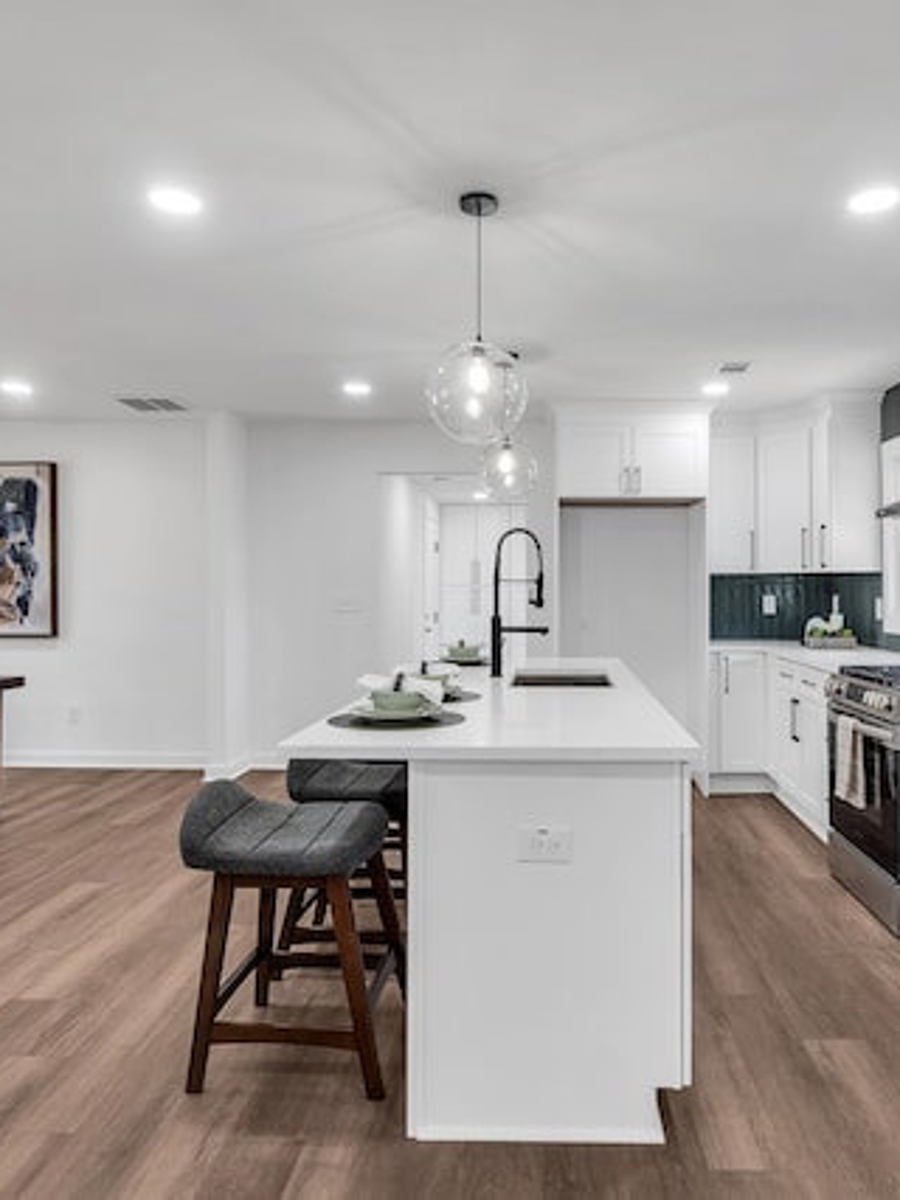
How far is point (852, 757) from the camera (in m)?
3.900
